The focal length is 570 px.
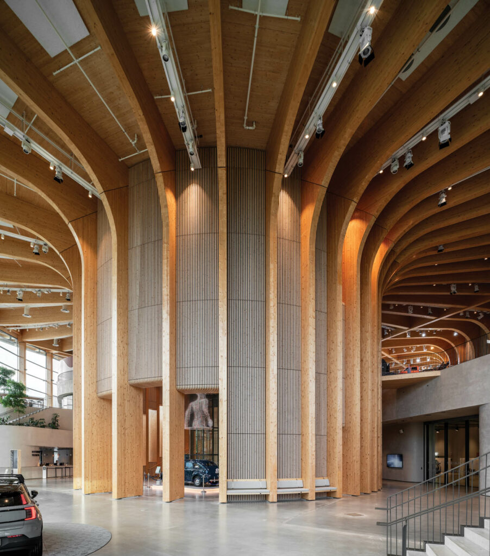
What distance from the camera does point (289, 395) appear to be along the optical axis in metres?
16.9

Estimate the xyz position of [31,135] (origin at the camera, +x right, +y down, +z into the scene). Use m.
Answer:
(-6.35, -4.23, 16.86)

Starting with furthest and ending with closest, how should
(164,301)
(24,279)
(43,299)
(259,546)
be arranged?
1. (43,299)
2. (24,279)
3. (164,301)
4. (259,546)

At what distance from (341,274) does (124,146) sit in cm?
827

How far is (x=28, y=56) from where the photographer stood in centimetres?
1363

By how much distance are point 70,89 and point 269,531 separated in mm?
11950

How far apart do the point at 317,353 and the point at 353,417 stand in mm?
2581

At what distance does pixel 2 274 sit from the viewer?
26266 millimetres

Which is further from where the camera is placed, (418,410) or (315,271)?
(418,410)

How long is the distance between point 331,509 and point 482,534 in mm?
7100

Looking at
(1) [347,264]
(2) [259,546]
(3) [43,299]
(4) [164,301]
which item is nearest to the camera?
(2) [259,546]

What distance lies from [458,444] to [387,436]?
261 inches

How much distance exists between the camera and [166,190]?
1708 centimetres

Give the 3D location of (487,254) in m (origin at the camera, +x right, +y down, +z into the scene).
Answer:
(10.49, -1.00, 24.55)

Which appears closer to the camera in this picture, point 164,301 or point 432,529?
point 432,529

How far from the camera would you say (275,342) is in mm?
16500

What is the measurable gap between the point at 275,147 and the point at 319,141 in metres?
1.94

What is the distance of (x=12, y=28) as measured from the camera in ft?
41.4

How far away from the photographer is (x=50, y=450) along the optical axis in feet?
119

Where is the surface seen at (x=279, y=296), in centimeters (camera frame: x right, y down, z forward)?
(105, 57, 1725)

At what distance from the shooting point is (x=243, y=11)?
12.4 meters

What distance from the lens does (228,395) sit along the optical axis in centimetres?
1652

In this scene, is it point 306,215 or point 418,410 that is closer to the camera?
point 306,215
